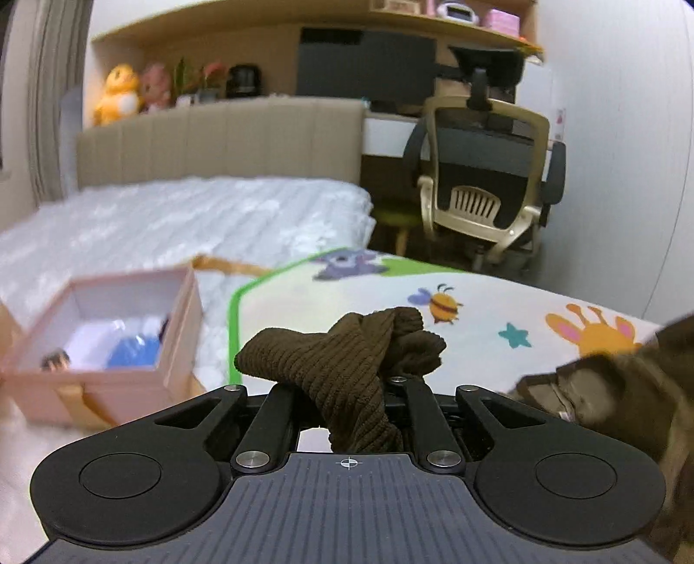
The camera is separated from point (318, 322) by 0.37 meters.
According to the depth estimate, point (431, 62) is 1.35 meters from the camera.
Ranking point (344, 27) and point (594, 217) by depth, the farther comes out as point (344, 27).
